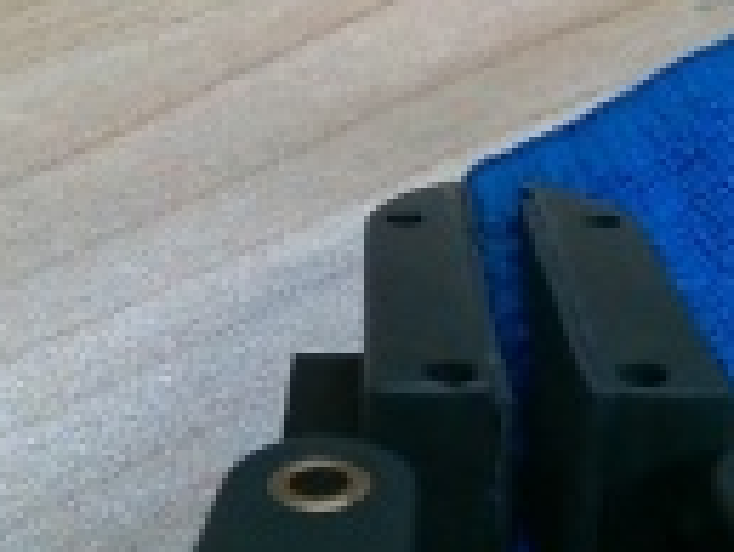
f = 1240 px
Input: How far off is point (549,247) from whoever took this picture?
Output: 9.3 cm
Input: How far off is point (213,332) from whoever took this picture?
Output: 11.5 cm
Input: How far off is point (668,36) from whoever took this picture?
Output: 14.0 cm
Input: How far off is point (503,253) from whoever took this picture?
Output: 10.4 cm
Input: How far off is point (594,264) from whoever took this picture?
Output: 9.0 cm
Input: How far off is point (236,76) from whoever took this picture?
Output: 12.9 cm
